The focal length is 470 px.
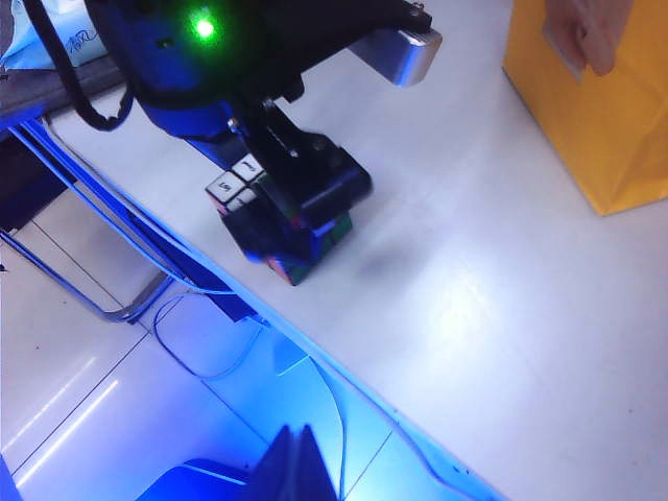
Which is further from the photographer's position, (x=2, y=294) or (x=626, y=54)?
(x=2, y=294)

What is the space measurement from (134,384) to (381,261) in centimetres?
101.5

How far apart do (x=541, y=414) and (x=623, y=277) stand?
9.5 cm

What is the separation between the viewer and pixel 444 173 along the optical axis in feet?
1.09

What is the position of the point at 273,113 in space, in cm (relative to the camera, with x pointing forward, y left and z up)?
(19.1, 2.7, 5.5)

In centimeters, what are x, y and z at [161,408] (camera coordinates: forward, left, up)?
(108.1, 40.5, -36.2)

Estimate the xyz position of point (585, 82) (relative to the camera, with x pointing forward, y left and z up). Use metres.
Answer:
(0.265, -0.136, 0.092)

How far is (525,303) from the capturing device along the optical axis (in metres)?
0.28

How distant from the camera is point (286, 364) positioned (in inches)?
42.33

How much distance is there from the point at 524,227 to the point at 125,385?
42.83 inches

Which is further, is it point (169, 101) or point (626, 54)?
point (626, 54)

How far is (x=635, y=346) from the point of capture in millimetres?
254

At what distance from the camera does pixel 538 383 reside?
0.25 metres

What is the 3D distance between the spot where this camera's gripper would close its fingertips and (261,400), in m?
1.01

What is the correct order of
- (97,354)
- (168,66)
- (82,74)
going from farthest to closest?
(97,354) → (82,74) → (168,66)

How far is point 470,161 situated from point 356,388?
0.573 feet

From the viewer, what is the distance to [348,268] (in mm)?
307

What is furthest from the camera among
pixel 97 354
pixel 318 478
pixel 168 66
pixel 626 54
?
pixel 97 354

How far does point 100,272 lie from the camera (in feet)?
4.32

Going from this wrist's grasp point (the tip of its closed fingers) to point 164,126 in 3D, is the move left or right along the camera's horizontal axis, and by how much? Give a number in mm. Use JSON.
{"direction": "left", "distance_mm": 67}

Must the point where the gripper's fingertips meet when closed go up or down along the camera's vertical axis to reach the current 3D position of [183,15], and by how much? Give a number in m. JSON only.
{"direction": "up", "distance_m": 0.117}

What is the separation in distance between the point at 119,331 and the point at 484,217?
3.719 ft

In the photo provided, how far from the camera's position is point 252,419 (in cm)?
103.0

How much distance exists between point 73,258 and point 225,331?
1.824ft

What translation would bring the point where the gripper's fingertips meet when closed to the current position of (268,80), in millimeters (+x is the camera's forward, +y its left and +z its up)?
(99, 20, 106)

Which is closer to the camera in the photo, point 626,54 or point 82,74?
point 626,54

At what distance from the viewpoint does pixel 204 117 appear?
0.644ft
